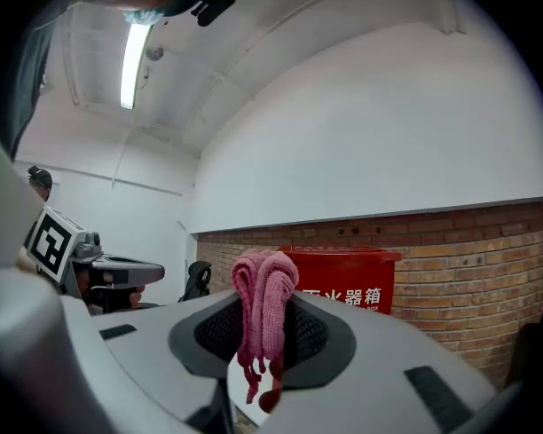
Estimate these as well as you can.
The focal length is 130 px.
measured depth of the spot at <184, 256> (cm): 209.2
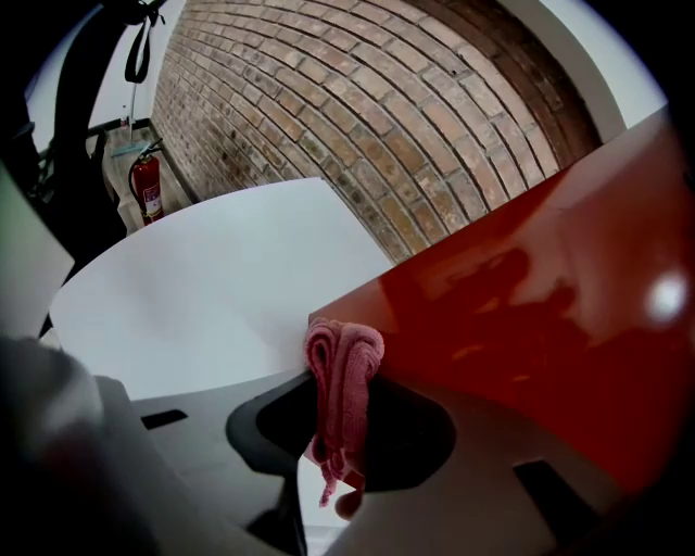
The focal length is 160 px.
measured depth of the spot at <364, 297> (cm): 14.7
